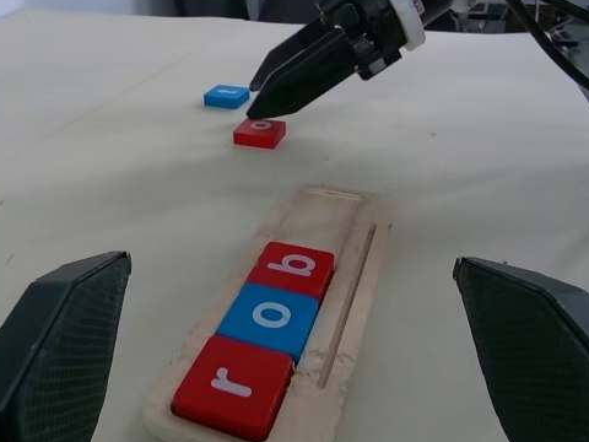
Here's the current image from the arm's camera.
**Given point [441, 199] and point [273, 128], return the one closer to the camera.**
point [441, 199]

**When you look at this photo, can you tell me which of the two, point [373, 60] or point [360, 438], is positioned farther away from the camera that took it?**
point [373, 60]

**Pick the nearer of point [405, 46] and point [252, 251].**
point [252, 251]

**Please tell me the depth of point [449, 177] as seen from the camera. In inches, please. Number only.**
11.9

